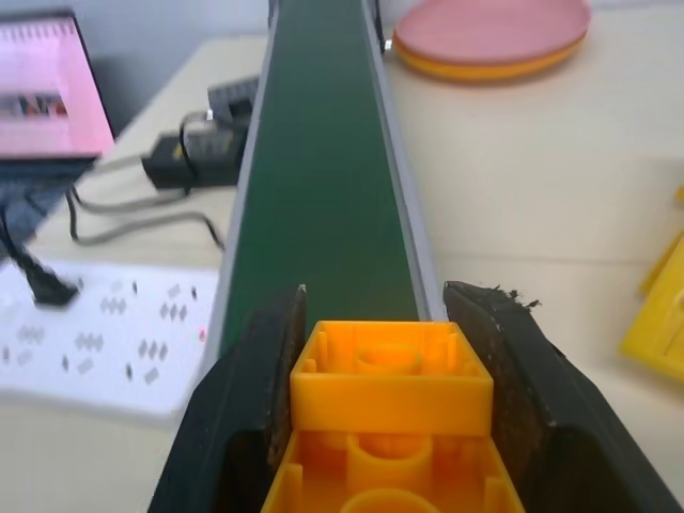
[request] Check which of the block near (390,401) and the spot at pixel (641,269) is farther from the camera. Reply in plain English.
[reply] The spot at pixel (641,269) is more distant.
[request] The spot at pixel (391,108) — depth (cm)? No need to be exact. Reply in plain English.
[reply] About 29 centimeters from the camera.
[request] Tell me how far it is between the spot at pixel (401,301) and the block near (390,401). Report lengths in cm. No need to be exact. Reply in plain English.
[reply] Roughly 11 centimeters.
